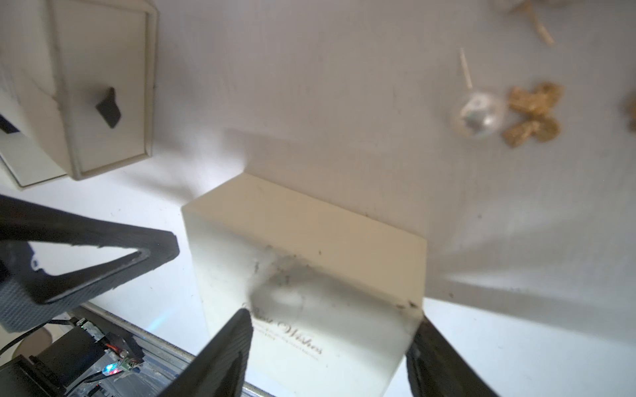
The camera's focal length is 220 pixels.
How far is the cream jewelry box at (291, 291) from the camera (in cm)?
8.5
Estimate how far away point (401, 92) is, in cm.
7.1
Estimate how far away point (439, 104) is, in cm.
6.9
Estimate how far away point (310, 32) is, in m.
0.073
